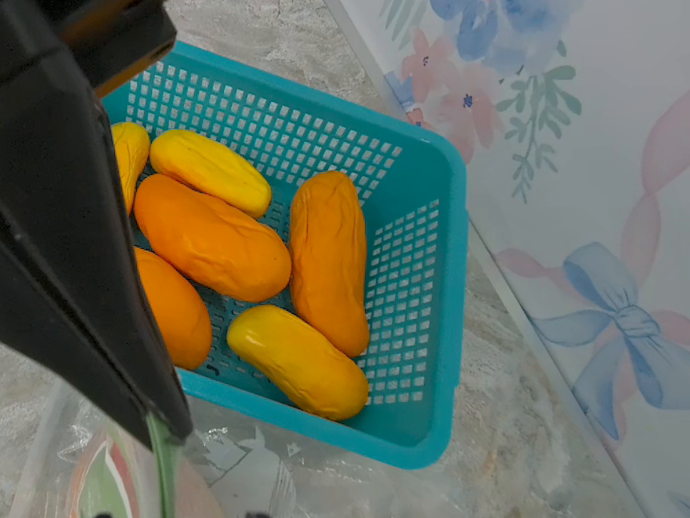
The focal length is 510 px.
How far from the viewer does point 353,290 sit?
0.467 meters

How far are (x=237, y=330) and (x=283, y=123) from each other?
0.181 m

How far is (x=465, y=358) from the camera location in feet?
1.810

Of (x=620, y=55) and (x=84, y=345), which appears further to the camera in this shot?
(x=620, y=55)

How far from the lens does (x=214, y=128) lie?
0.467 m

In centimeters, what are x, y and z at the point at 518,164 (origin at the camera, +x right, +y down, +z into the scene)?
(15.9, -8.8, 57.4)

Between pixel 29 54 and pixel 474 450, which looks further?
pixel 474 450

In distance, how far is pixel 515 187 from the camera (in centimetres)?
58.7

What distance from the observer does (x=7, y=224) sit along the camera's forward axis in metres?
0.073

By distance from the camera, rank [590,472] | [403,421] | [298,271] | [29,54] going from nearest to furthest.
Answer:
[29,54] < [403,421] < [298,271] < [590,472]

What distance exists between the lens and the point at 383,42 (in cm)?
65.5

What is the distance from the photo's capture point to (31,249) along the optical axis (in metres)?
0.075

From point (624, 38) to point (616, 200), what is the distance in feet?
0.401

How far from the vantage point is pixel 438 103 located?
0.622 m

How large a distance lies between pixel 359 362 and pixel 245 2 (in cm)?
41.4

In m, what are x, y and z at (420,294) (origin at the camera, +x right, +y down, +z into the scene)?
(0.055, 0.027, 0.456)

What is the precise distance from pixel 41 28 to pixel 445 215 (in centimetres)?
41.6

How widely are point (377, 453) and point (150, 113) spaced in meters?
0.333

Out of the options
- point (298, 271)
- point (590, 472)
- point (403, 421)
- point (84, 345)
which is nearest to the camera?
point (84, 345)

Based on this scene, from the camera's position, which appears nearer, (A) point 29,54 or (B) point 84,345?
(A) point 29,54

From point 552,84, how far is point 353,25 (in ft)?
0.823

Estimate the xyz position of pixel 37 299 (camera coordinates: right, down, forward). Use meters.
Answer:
(-0.054, 0.007, 0.079)

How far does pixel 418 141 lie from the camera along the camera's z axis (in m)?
0.482
